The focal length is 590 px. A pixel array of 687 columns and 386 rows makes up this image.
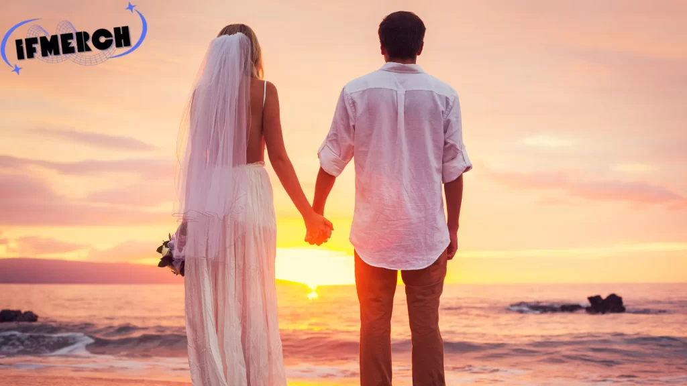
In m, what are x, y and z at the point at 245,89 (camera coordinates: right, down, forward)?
(-0.52, -0.55, 3.17)

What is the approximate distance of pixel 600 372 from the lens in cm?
1059

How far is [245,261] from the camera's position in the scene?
3.24m

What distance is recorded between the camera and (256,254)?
3246 millimetres

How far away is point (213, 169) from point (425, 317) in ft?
4.38

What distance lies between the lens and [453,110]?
9.56 feet

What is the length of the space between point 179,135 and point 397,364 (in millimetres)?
7617

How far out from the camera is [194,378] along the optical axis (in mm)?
3098

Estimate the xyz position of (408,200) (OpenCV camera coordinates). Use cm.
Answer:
(31, 3, 285)

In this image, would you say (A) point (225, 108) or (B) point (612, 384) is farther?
(B) point (612, 384)

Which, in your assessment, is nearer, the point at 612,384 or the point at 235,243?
the point at 235,243

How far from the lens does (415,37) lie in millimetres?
2947

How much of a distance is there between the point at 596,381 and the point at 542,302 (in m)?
15.7

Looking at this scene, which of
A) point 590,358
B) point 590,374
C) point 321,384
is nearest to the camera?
point 321,384

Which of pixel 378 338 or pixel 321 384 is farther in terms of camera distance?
pixel 321 384

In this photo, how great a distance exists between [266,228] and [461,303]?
68.8 feet

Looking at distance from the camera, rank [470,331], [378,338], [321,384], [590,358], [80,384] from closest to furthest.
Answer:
[378,338] → [80,384] → [321,384] → [590,358] → [470,331]

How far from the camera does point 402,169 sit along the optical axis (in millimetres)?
2826

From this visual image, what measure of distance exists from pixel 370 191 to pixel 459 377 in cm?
643

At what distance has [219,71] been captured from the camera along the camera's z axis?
3178mm

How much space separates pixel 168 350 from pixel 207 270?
10600 millimetres

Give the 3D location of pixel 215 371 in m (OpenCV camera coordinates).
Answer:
(-0.66, 0.92, 3.06)

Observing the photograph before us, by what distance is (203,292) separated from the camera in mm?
3150
